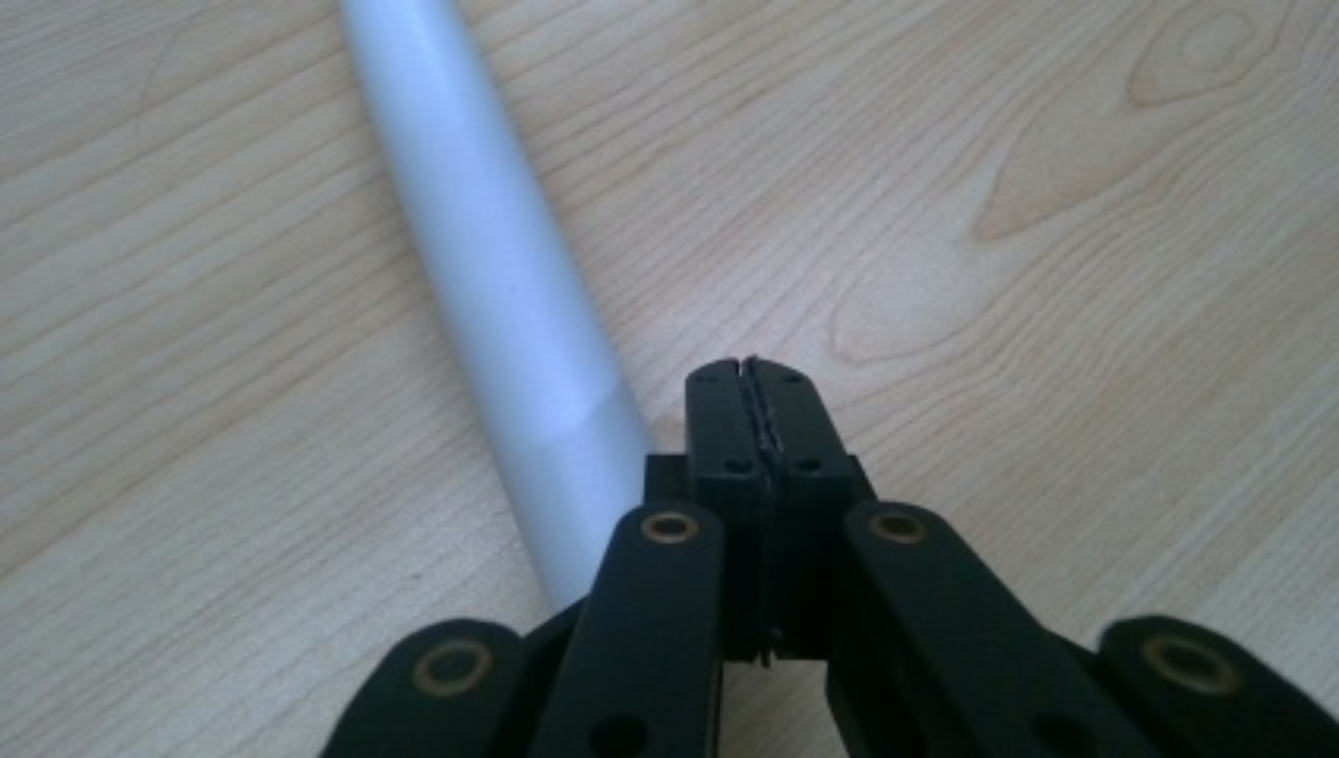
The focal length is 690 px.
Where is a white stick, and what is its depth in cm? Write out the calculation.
Position in the image: (563, 427)
Edge pixels: (439, 309), (569, 259)
Size in pixels = √((569 − 439)² + (309 − 259)²) = 139 px
Physical size ≈ 2.4 cm
Distance from the camera = focal length × physical size ÷ size in pixels = 690 × 2.4 ÷ 139 = 11.9 cm
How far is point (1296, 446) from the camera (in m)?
0.13
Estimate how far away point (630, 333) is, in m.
0.13
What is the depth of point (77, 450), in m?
0.12
